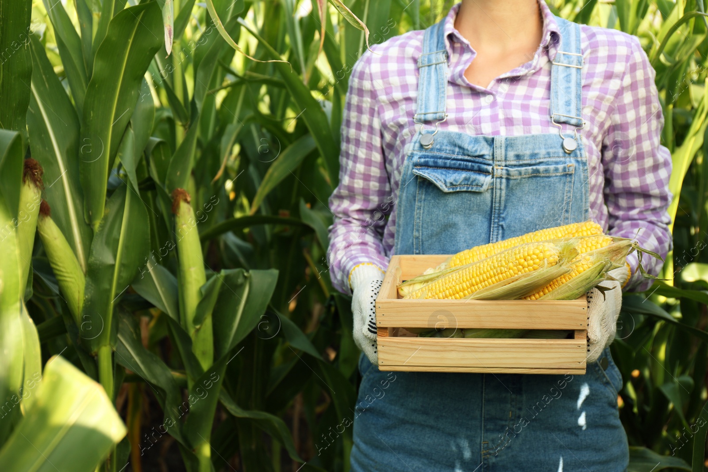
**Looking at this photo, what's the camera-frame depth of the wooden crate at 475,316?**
Looks like 1.15 meters.

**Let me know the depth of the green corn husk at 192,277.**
The depth is 1.51 meters.

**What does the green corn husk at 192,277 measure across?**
Something like 0.05 meters.

